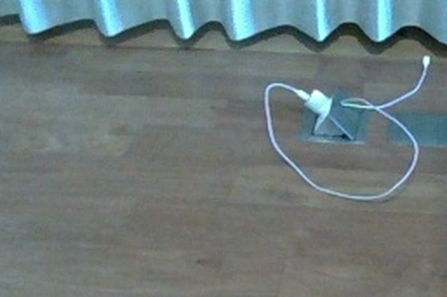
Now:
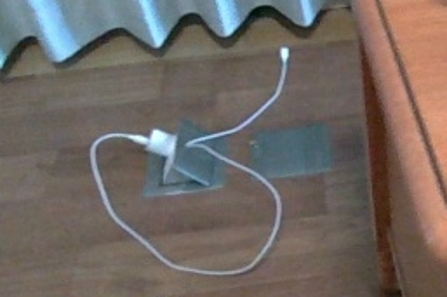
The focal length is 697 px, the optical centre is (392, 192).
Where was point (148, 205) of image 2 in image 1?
[301, 145]
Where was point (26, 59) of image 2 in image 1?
[209, 38]
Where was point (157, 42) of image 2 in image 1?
[320, 36]
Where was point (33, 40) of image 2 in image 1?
[217, 24]
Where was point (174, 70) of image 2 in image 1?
[329, 62]
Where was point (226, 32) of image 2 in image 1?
[379, 37]
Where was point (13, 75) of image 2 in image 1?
[196, 46]
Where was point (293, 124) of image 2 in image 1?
[427, 111]
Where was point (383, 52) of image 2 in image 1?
out of view
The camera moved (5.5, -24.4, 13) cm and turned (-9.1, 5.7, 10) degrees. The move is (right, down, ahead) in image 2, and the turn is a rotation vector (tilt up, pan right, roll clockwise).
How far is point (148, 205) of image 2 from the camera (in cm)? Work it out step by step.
Same point in image 1: (301, 145)
Lens distortion: small
With the camera's turn undone = (301, 145) rotated by (9.1, -5.7, -10) degrees = (210, 54)
Parallax in y = 54 − 205 = -151 px
Pixels from centre = 54 − 192 = -138 px
Depth = (focal length × move down − pixels from centre × move ahead) ÷ parallax = (697 × (-24.4) − (-138) × 13) ÷ (-151) = (-17006.8 − (-1794)) ÷ (-151) = -15212.8 ÷ (-151) = 100.7 cm
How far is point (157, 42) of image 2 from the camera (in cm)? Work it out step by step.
Same point in image 1: (320, 36)
Lens distortion: small
With the camera's turn undone = (320, 36) rotated by (9.1, -5.7, -10) degrees = (206, -67)
Parallax in y = -67 − 42 = -109 px
Pixels from centre = -67 − 192 = -259 px
Depth = (focal length × move down − pixels from centre × move ahead) ÷ parallax = (697 × (-24.4) − (-259) × 13) ÷ (-109) = (-17006.8 − (-3367)) ÷ (-109) = -13639.8 ÷ (-109) = 125.1 cm
